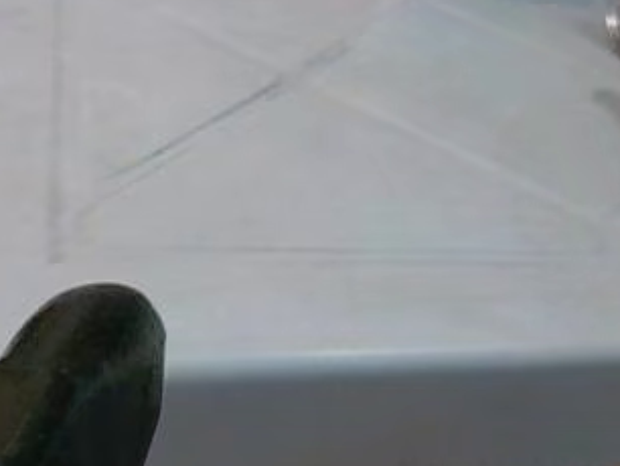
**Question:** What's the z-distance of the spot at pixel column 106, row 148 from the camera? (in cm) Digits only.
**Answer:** 21.7

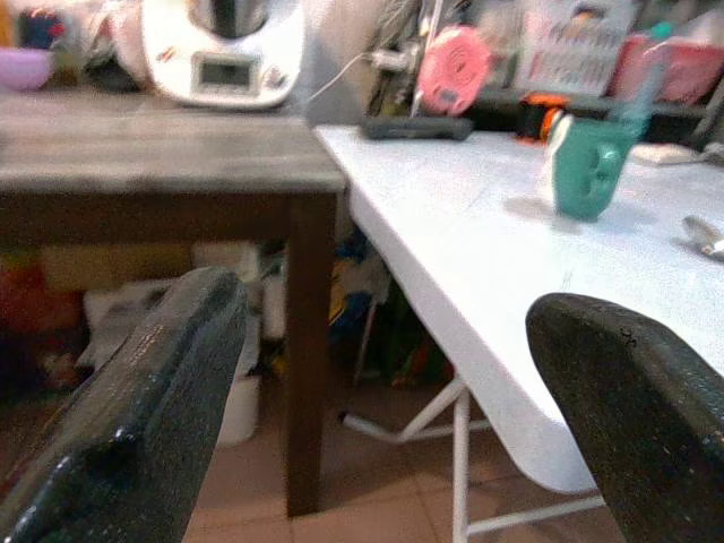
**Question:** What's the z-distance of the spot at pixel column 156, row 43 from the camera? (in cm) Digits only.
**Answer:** 83.4

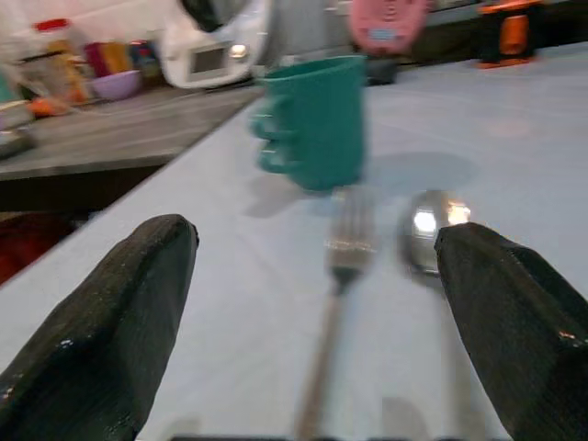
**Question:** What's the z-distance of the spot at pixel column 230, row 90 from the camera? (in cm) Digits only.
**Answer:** 84.8

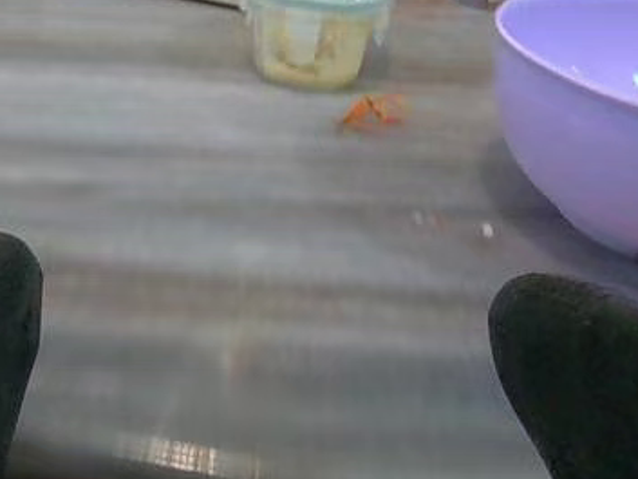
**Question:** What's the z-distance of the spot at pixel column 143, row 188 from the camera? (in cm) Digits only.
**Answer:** 26.6

